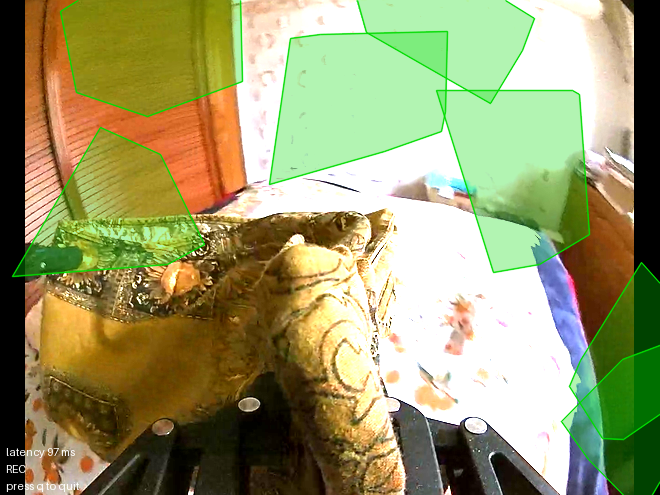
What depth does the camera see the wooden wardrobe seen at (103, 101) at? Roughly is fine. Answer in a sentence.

From the lens, the wooden wardrobe seen at (103, 101) is about 26 in away.

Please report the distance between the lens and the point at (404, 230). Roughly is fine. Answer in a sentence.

The depth at the point at (404, 230) is 42 in.

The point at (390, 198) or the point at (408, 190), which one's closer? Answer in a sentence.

Of the point at (408, 190) and the point at (390, 198), the lower depth value goes to the point at (390, 198).

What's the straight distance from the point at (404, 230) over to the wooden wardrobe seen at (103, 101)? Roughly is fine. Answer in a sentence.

The Euclidean distance from the point at (404, 230) to the wooden wardrobe seen at (103, 101) measures 47 in.

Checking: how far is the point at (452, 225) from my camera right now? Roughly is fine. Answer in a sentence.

The picture puts the point at (452, 225) at a depth of 43 in.

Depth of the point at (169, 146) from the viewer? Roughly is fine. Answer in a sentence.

The point at (169, 146) appears at a camera distance of 39 in.

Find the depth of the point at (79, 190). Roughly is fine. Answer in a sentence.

In this image, the depth of the point at (79, 190) is roughly 26 in.

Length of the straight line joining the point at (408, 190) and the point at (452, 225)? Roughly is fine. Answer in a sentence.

The segment joining the point at (408, 190) and the point at (452, 225) has a length of 34 in.

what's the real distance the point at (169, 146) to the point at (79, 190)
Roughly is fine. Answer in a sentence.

Between the point at (169, 146) and the point at (79, 190), the distance is 17 in.

